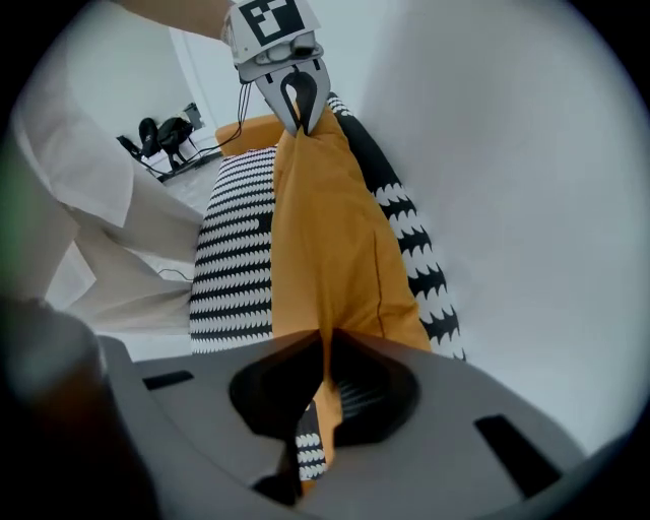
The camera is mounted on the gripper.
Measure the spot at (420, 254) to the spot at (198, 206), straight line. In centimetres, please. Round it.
Around 158 cm.

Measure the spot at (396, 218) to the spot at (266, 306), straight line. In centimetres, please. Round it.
Around 42 cm.

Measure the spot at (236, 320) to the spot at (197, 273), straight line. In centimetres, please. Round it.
Around 26 cm.

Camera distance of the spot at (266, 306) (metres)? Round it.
Around 0.44 m.

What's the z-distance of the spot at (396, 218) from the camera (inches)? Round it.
Around 10 in.

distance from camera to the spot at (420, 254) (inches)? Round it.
Around 8 in.

